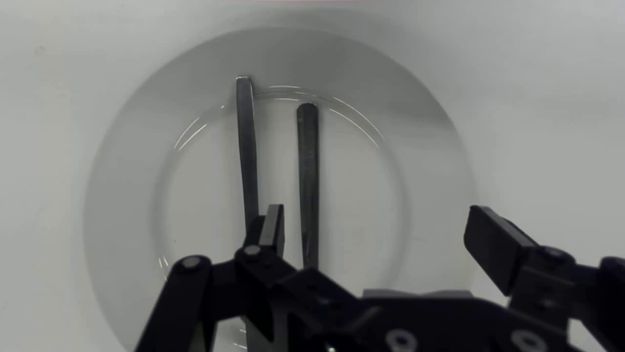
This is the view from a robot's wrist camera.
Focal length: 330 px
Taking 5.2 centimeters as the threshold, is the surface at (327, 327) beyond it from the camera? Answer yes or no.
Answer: Yes
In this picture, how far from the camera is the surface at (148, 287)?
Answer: Approx. 22.7 centimeters
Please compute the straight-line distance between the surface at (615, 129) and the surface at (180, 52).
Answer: Approx. 31.9 centimeters
